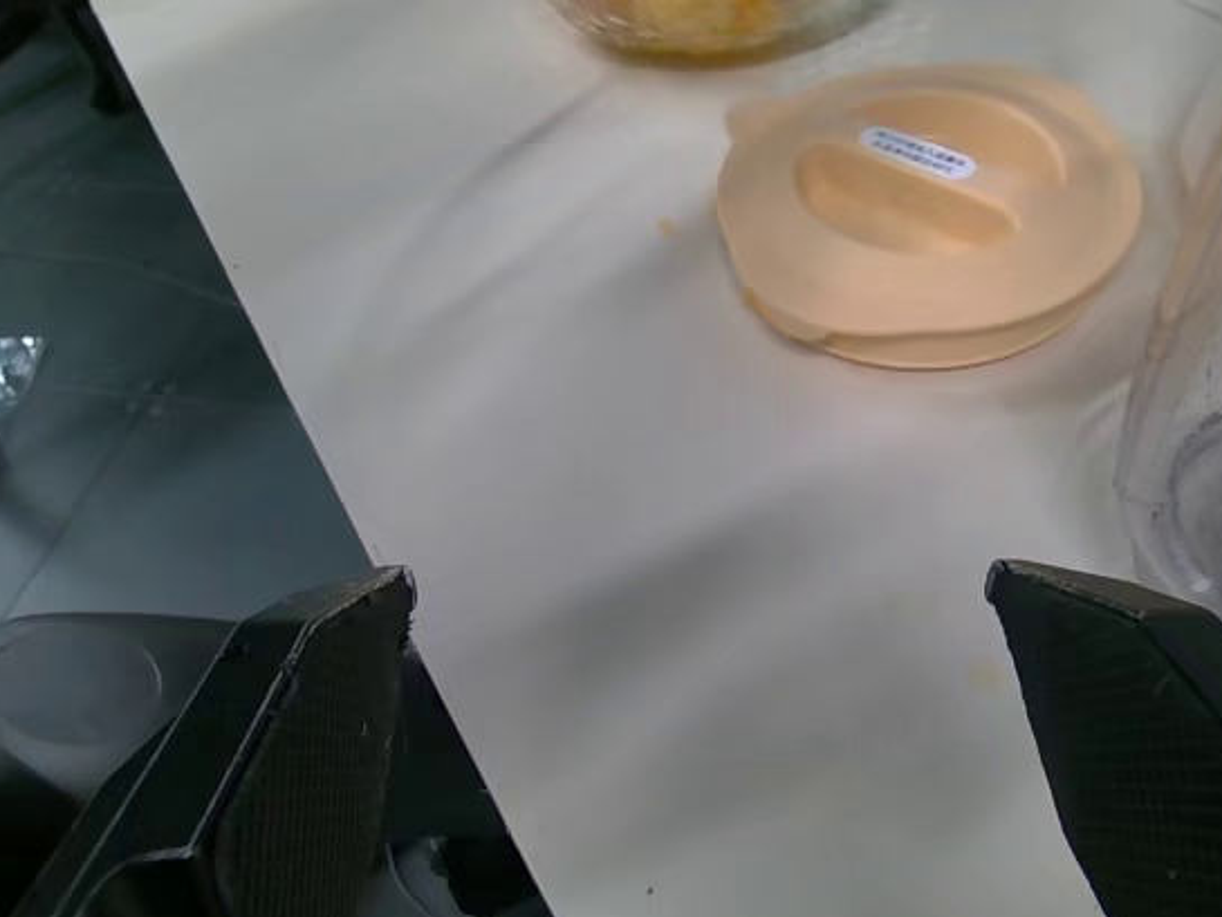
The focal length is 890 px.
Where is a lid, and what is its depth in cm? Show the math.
Location: (911, 202)
Edges: (720, 215), (1140, 215)
Apparent size = 1140 - 720 = 420 px
Actual size ≈ 12.8 cm
Distance = focal length × actual size / apparent size = 890 × 12.8 / 420 = 27.1 cm
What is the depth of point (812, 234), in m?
0.272
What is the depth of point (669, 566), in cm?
24.0
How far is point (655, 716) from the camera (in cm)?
21.8
